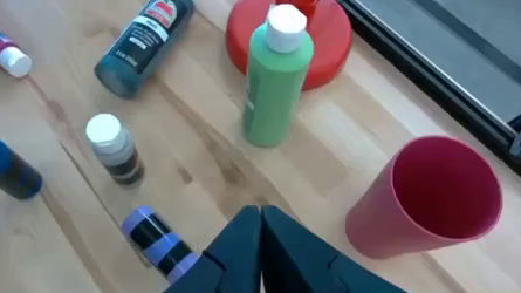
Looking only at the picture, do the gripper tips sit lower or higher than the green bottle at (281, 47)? Lower.
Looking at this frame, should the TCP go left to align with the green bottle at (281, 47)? No.
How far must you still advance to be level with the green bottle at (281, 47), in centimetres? 19.0 cm.
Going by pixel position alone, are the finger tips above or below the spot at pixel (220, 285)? Above.
